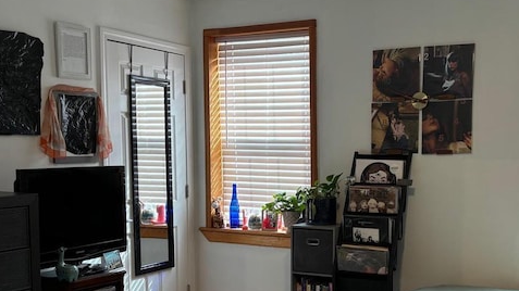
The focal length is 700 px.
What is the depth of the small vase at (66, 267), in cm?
389.1
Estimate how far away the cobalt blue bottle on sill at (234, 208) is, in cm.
532.0
